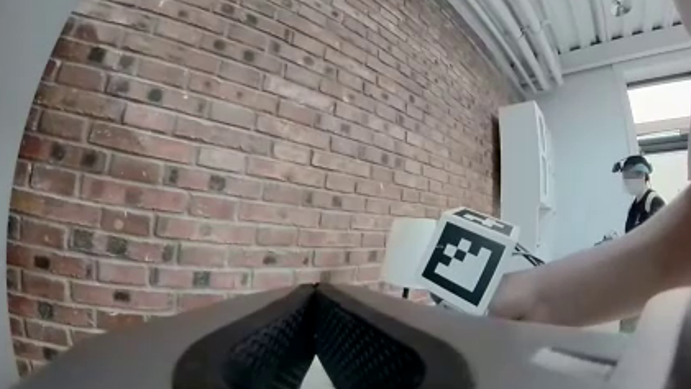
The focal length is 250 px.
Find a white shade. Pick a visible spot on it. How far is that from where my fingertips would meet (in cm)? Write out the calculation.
Where the fingertips would meet: at (335, 278), depth ≈ 11.0 cm
White shade: at (411, 235), depth ≈ 60.7 cm
Forward = object depth - fingertip depth = 60.7 - 11.0 = 49.7 cm
Right of the fingertips ≈ 23.1 cm
Down from the fingertips ≈ 13.0 cm
Total distance = √(forward² + right² + down²) = √(49.7² + 23.1² + 13.0²) = 56.3 cm
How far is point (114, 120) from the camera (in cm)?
45.2
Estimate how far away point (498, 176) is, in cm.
162.0
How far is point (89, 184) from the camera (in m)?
0.417
